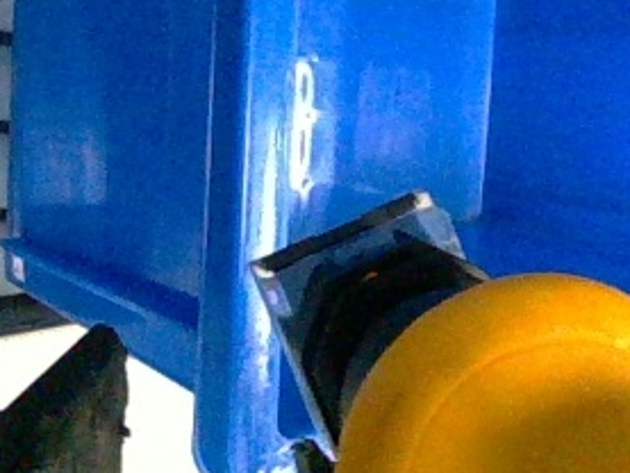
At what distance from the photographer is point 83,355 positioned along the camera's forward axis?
0.304 feet

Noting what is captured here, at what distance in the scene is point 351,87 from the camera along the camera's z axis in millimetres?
467

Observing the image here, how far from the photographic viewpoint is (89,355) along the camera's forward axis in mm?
92

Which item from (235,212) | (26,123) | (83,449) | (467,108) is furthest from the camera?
(467,108)

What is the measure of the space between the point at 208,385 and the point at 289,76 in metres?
0.081

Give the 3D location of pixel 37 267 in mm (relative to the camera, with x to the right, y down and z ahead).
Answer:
(-101, 11, 333)

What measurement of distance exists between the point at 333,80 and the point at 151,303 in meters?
0.223

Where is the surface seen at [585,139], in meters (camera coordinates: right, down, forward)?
(0.153, -0.055, 0.511)

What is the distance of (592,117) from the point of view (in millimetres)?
506

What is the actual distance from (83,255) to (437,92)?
266 millimetres

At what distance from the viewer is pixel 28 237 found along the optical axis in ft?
1.163

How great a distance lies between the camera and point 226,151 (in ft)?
0.730

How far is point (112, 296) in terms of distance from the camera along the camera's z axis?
28.3cm

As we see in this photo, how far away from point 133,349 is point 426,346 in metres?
0.203

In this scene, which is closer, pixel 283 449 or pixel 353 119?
pixel 283 449

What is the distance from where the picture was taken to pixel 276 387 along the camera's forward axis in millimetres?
239

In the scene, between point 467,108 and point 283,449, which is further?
point 467,108

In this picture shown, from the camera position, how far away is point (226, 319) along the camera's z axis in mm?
230

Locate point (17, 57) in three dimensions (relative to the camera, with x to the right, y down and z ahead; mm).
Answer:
(-118, -71, 355)

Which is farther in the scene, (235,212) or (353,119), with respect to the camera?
(353,119)

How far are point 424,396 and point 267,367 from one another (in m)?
0.155

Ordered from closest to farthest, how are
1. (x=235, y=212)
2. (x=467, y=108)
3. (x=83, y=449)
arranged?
(x=83, y=449)
(x=235, y=212)
(x=467, y=108)

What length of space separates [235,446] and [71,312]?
0.106m
